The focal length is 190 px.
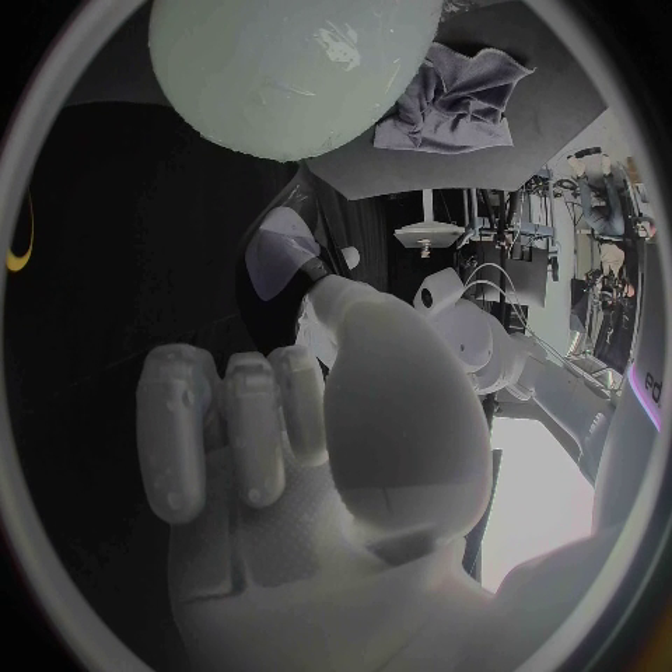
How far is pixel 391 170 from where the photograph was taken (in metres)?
0.414

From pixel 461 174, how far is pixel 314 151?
0.534 meters

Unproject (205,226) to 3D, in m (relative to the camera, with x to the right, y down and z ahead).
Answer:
(-0.395, -0.278, 0.478)

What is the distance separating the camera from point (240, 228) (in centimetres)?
59.8

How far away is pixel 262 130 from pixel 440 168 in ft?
1.701

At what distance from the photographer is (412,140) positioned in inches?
10.45

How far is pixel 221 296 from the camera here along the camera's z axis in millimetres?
571

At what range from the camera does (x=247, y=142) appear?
7.4 cm

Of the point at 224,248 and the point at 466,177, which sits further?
the point at 224,248

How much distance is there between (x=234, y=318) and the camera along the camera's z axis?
62.8 centimetres

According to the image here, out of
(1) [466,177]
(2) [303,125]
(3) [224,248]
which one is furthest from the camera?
(3) [224,248]

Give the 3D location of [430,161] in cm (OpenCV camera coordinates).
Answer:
(24.6, -34.5, 35.1)

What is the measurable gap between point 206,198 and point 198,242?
12.2cm

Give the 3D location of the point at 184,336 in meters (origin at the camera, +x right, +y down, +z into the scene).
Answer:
(-0.437, 0.001, 0.462)

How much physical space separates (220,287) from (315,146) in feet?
1.972

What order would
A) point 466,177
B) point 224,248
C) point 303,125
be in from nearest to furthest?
point 303,125 → point 466,177 → point 224,248

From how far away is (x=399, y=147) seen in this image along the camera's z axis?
29.7 cm

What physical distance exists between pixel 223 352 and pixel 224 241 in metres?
0.308

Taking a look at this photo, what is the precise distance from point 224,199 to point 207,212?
7.9 centimetres

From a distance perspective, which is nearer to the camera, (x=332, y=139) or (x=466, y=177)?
(x=332, y=139)

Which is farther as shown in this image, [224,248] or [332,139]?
[224,248]

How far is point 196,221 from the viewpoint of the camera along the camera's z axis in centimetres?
44.9

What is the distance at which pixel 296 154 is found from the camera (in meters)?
0.091
